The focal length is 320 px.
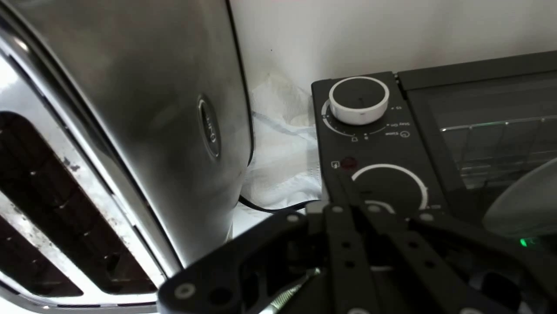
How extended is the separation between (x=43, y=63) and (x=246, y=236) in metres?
0.09

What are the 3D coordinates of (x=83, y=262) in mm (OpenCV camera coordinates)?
(-114, 61, 187)

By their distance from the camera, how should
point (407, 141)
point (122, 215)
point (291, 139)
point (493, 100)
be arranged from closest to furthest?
point (122, 215)
point (407, 141)
point (493, 100)
point (291, 139)

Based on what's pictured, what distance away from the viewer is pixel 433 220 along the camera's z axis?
0.12m

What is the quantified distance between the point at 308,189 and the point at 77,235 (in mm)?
231

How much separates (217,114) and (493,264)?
0.16 metres

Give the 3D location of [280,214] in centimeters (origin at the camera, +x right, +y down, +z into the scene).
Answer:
(0.1, 2.1, 12.0)

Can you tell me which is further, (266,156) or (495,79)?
(266,156)

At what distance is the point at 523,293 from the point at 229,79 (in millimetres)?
200

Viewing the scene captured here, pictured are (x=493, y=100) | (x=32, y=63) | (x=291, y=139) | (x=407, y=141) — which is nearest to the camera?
(x=32, y=63)

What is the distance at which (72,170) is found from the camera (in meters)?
0.13

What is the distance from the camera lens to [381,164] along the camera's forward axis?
18.4 cm

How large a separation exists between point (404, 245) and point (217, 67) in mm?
161

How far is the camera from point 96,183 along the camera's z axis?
0.14 m

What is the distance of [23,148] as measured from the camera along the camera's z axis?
0.476ft

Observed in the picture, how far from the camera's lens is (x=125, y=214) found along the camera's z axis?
0.15 m

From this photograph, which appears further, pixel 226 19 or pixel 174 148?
pixel 226 19

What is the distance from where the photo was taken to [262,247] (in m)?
0.10

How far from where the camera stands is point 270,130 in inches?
12.55

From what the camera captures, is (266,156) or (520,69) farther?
(266,156)

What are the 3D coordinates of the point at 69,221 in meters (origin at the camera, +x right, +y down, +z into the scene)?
(-0.114, 0.034, 0.174)

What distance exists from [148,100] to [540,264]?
0.15 m

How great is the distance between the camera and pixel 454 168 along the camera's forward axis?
0.651 ft
